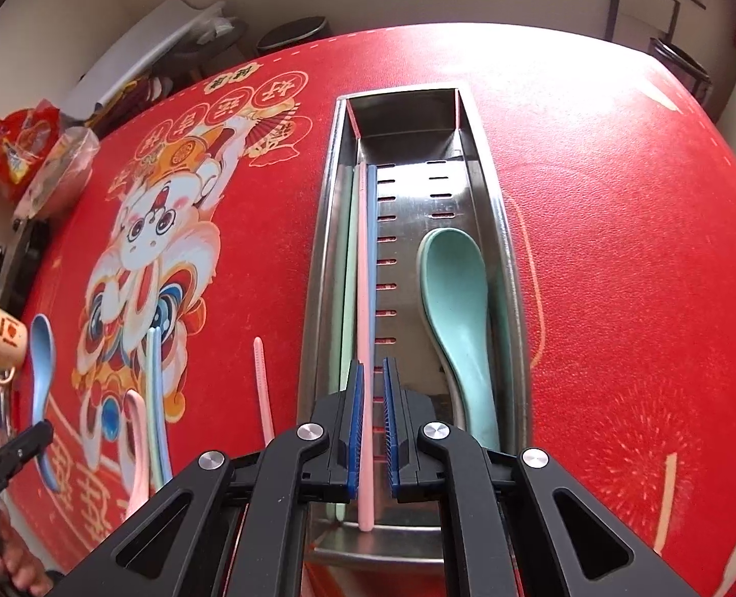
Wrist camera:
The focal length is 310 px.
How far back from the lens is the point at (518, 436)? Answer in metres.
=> about 0.105 metres
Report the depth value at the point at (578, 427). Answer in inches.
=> about 5.1 inches
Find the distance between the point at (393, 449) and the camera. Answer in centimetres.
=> about 7.6 centimetres
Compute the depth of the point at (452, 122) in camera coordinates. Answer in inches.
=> about 8.4 inches
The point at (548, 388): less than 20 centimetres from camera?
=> yes
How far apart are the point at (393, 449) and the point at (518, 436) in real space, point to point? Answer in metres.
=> about 0.061 metres
